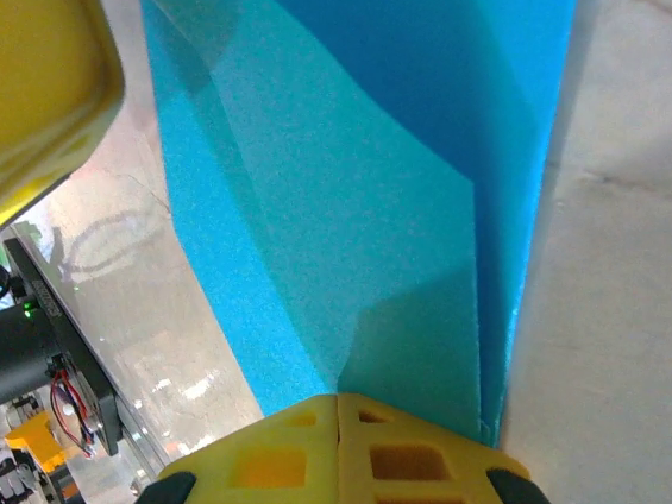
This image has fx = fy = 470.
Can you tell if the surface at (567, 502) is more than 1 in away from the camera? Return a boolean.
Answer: true
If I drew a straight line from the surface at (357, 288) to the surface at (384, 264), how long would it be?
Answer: roughly 8 mm
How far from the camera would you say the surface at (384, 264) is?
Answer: roughly 70 mm
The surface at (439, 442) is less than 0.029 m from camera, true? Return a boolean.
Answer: false
